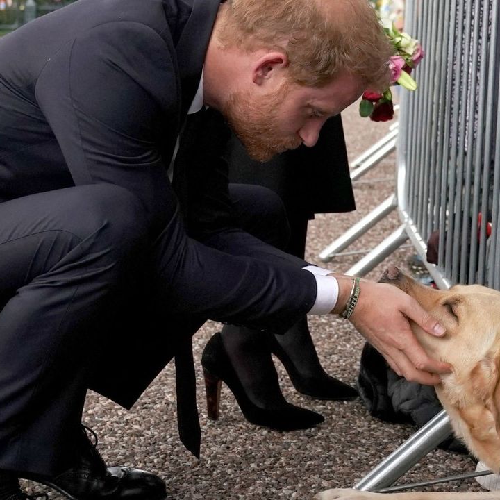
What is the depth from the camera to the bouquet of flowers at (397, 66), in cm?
360.7
